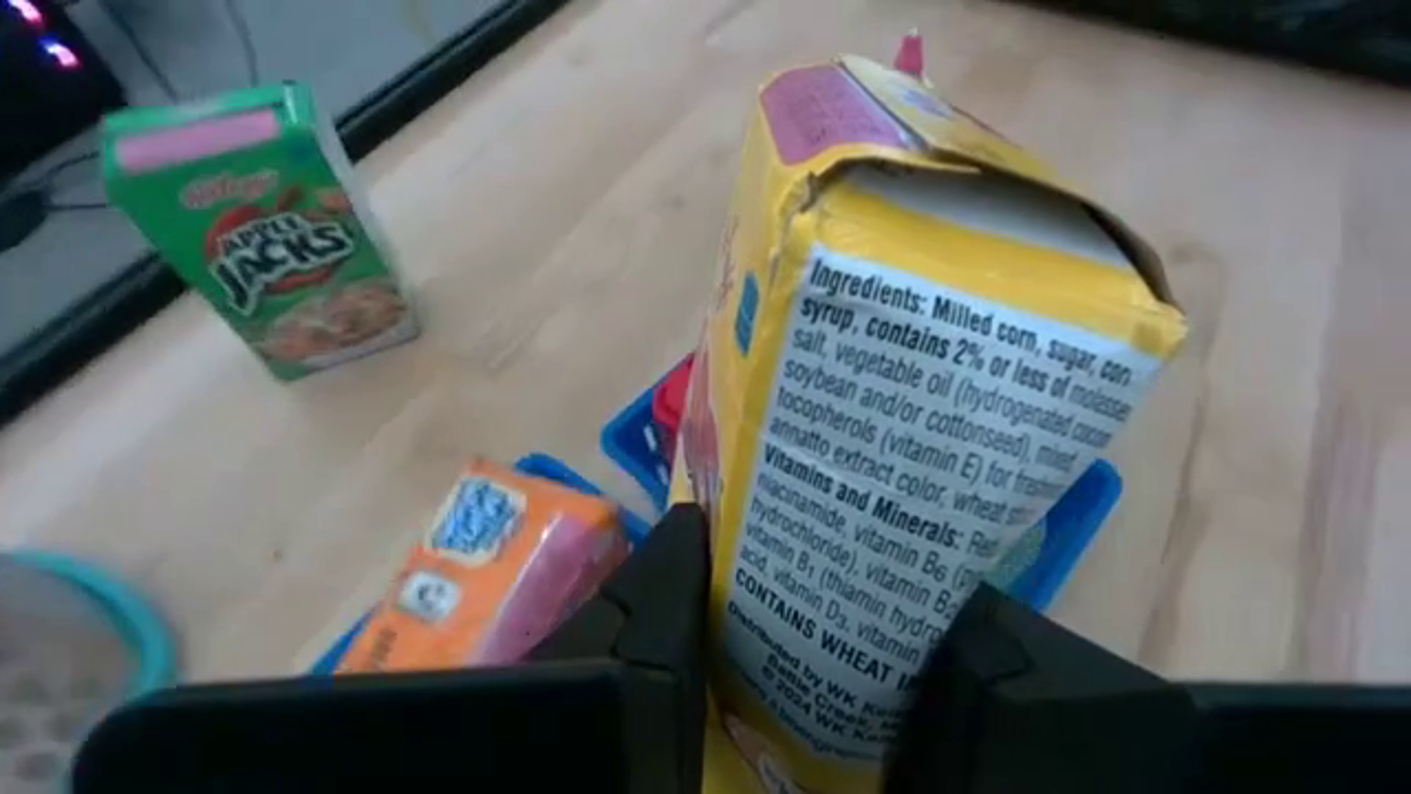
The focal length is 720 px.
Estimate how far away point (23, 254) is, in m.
1.608
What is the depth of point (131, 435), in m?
0.334
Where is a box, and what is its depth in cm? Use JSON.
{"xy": [228, 173], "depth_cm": 26.6}
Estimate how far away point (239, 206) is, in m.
0.277
